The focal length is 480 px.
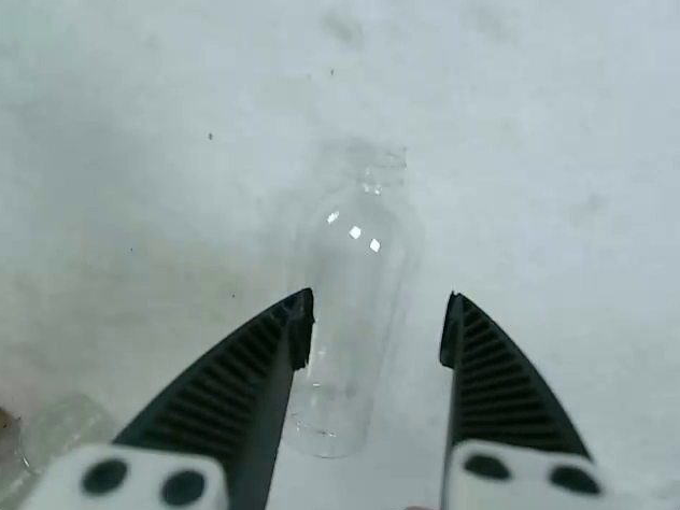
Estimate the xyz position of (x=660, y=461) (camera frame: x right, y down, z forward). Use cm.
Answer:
(14.8, 9.5, 22.0)

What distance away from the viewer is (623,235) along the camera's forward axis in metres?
0.193

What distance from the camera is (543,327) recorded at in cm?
20.4

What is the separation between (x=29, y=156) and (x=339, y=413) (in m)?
0.167

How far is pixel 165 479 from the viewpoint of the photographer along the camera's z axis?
0.073m

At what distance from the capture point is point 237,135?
0.183m

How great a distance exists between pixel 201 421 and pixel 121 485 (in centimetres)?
2.0

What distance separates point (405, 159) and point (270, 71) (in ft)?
0.193

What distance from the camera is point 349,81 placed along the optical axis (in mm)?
175

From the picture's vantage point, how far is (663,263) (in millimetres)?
195

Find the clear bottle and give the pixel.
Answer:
(355, 267)

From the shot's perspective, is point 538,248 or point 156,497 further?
point 538,248

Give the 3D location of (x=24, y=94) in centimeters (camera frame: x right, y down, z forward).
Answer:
(-11.8, -6.0, 18.4)

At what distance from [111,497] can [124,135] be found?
0.149m

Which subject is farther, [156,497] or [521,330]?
[521,330]

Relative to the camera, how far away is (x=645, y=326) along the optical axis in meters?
0.202

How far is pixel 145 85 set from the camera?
0.179 m
